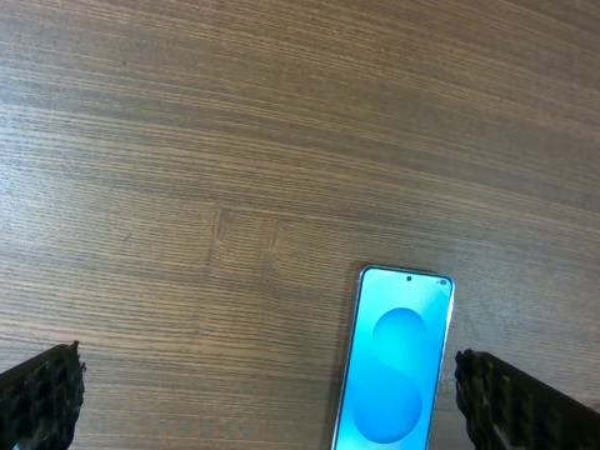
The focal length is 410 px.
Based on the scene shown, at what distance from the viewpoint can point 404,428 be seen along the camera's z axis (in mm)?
285

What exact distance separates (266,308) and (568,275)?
240 millimetres

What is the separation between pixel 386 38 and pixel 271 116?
10.0 cm

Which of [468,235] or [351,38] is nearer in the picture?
[351,38]

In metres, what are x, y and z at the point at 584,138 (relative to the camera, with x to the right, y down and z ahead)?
(0.223, -0.068, 0.327)

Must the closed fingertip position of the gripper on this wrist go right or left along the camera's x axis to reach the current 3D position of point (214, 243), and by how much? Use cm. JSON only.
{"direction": "left", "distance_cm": 4.9}

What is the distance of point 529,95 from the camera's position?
31.4 cm

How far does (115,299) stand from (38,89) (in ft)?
0.44

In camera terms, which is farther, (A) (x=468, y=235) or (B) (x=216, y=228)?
(A) (x=468, y=235)

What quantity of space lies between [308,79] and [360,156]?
0.206 ft

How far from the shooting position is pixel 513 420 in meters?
0.08

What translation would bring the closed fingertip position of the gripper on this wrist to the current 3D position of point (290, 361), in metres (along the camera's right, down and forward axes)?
(0.000, 0.058, 0.177)

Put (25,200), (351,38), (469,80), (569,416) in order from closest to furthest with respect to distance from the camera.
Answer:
(569,416)
(25,200)
(351,38)
(469,80)

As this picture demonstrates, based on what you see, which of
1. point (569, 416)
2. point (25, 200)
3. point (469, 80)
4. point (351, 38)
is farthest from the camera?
point (469, 80)

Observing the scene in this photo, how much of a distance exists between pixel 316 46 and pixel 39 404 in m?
0.26

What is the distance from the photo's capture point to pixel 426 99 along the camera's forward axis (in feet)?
0.96

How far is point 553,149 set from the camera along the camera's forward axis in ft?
1.05

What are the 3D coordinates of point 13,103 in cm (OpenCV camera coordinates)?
(-16.8, -7.1, 22.7)

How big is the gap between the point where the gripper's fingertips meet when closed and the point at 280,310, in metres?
0.18

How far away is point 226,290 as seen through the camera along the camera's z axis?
0.853ft

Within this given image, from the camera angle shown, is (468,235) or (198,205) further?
(468,235)

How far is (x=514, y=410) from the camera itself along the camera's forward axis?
79mm

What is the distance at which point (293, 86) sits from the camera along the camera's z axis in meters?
0.27

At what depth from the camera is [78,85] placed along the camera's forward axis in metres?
0.23

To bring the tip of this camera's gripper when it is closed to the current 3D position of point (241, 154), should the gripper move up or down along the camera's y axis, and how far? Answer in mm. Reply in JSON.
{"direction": "up", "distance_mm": 80}

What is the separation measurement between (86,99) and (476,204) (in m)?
0.27

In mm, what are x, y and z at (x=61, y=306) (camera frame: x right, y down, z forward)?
(-144, 49, 235)
